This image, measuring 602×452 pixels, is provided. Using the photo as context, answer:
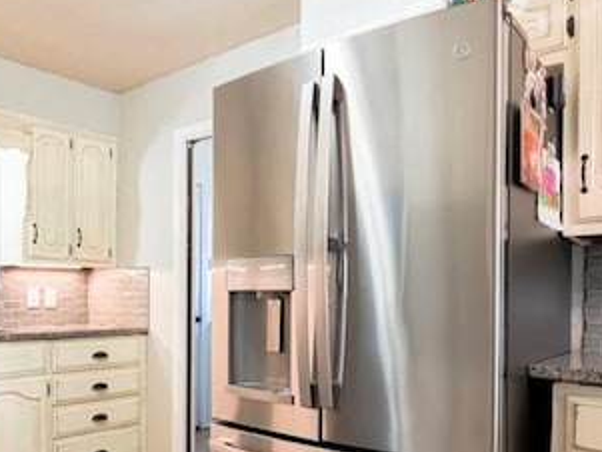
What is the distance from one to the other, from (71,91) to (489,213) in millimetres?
3233

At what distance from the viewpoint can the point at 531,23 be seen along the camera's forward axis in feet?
6.55

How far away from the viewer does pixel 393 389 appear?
1.46m

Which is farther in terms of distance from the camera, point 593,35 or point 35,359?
point 35,359

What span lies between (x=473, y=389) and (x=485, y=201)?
45 cm

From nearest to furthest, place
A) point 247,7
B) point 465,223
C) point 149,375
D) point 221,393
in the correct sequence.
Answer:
1. point 465,223
2. point 221,393
3. point 247,7
4. point 149,375

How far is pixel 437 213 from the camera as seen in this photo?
1.47 m

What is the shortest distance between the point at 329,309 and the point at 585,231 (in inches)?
34.4

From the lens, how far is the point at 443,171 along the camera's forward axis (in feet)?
4.83

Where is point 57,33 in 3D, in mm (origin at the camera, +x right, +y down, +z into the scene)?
(-1325, -1021, 3147)

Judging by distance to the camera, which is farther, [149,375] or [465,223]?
[149,375]

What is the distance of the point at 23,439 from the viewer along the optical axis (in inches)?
114

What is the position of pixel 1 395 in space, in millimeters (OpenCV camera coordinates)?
(-1602, 901, 2832)

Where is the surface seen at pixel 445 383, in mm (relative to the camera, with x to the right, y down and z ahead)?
(354, 395, 1400)

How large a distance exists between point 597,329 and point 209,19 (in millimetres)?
2295

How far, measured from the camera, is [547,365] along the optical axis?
1.57 meters

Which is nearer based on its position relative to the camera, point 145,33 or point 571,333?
point 571,333

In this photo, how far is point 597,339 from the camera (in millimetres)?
1973

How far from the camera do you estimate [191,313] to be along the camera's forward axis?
11.5ft

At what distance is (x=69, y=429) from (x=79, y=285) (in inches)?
44.1

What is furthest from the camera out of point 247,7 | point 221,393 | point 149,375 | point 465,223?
point 149,375

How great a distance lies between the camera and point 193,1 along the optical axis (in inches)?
112

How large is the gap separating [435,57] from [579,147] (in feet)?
2.15
